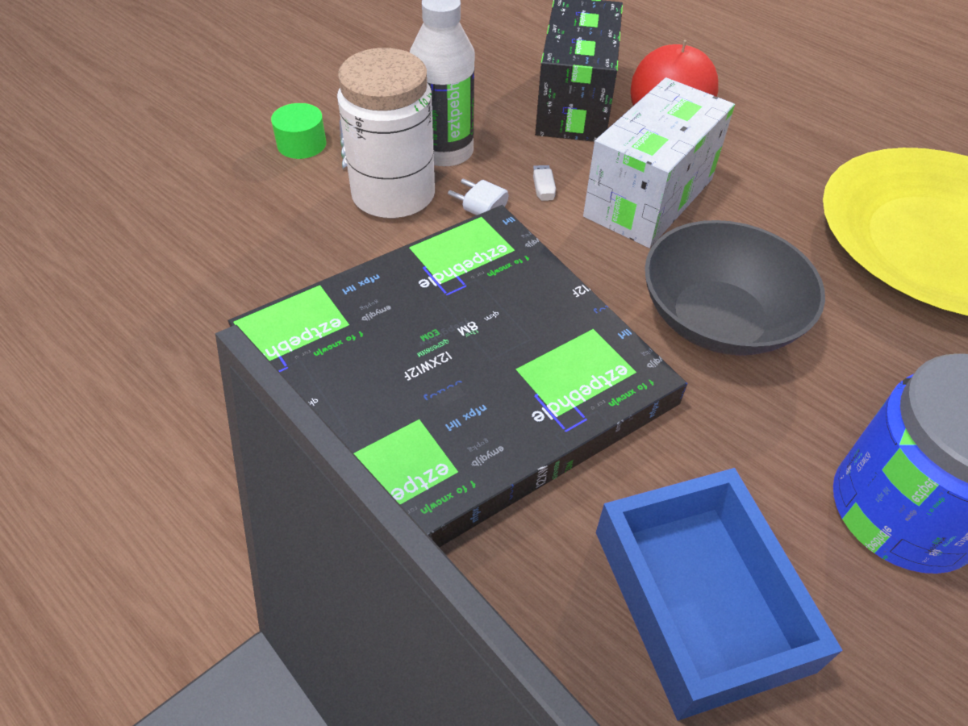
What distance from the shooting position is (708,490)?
1.464 ft

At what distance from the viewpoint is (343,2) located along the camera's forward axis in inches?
34.28

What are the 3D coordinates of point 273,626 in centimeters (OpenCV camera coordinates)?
(-10.4, 13.0, 37.9)

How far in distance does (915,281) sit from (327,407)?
0.46 meters

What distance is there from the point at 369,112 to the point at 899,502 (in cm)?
42.7

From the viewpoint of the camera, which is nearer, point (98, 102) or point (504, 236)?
point (504, 236)

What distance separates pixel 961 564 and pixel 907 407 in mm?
111

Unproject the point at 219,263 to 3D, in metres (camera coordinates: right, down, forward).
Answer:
(-0.207, -0.078, 0.602)

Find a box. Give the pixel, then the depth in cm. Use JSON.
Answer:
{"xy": [578, 69], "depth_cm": 66.0}

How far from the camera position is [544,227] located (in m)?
0.64

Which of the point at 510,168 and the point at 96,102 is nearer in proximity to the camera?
the point at 510,168

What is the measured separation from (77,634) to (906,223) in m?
0.67

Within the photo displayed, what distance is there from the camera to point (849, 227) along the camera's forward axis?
0.62m

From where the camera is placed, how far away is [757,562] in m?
0.43

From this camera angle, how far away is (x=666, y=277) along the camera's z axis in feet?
1.91

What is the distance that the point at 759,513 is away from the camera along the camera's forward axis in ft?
1.42

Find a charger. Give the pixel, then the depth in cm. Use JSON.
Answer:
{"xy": [481, 197], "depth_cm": 63.1}

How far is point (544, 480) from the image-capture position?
477mm

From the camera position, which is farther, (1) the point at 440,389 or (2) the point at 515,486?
(1) the point at 440,389
